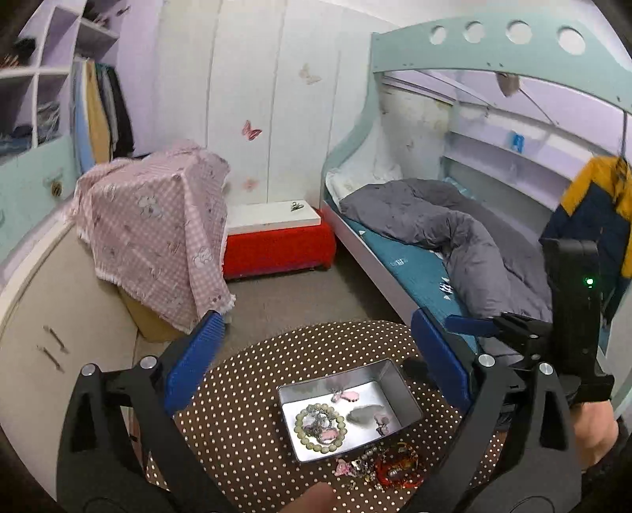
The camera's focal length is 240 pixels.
Distance of point <159, 229> from the lens? (Unit: centimetres) A rough figure will do.
72 centimeters

Between point <178, 96> and point <159, 229>, how far is it? (Unit: centimetres) A rough figure will do.
89 centimeters

Range to point <208, 405>? (Unit: centimetres) A rough figure will do.
25 centimeters

How far away from the viewer does point <143, 195> sit? (Unit: centimetres) A rough figure will do.
66 centimeters

